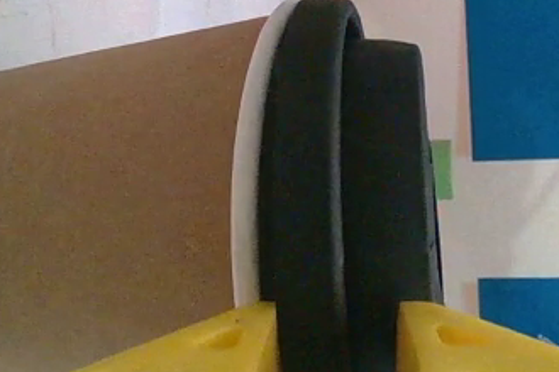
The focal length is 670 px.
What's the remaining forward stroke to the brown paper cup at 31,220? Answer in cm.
2.0
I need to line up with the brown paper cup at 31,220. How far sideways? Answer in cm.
left: 5.1
